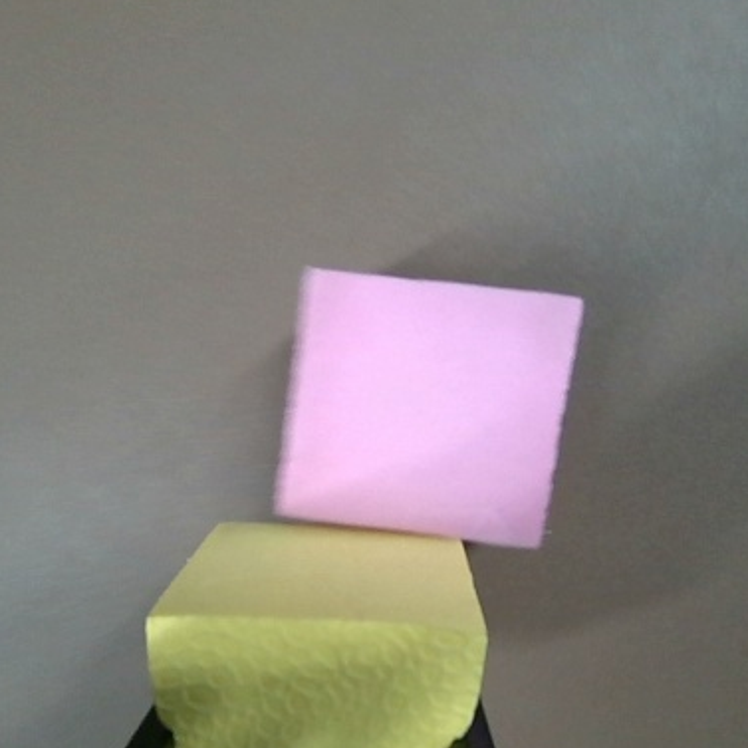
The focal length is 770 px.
Is the pink block located at x=431, y=403's width under 3.1 cm? (yes/no) No
Depth estimate for the yellow block located at x=322, y=655, please. 12.9 cm
What's the distance from my viewpoint to the pink block located at x=431, y=403? 18.1 cm
